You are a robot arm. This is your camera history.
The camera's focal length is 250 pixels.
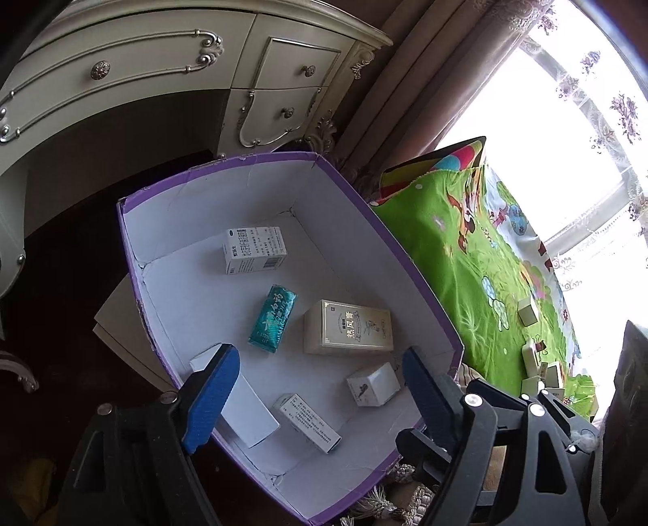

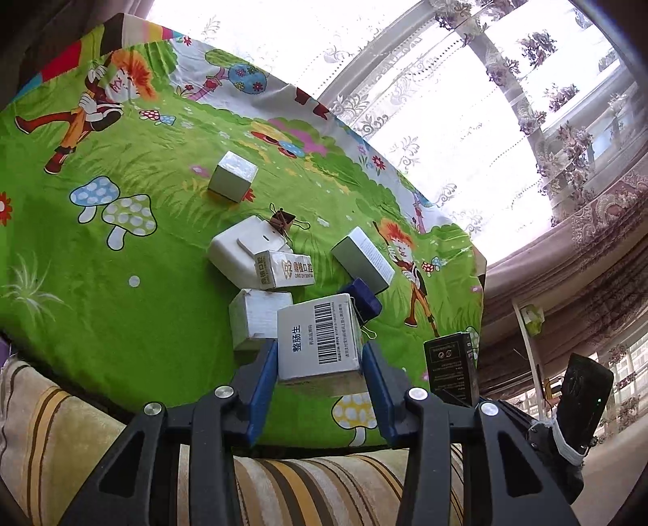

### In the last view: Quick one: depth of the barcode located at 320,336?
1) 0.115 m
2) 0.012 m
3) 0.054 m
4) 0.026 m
1

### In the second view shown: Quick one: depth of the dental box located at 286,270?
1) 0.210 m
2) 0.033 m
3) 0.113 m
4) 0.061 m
1

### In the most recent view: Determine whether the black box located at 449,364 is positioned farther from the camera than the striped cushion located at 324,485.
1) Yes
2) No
1

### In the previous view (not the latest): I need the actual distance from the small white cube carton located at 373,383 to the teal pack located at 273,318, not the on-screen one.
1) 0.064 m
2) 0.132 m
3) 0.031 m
2

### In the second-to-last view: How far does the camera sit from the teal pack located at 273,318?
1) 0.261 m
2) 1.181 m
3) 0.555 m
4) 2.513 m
1

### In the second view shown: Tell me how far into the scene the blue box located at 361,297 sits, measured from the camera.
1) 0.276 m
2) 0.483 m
1

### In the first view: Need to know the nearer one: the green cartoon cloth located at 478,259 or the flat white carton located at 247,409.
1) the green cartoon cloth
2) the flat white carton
2

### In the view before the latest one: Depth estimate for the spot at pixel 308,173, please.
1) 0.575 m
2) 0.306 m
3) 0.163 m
2

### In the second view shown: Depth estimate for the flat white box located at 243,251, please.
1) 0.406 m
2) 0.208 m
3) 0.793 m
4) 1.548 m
2

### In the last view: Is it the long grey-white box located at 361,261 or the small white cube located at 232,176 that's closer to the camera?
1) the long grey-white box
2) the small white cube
2

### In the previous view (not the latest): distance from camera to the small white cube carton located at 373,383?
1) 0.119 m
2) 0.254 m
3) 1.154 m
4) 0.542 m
2

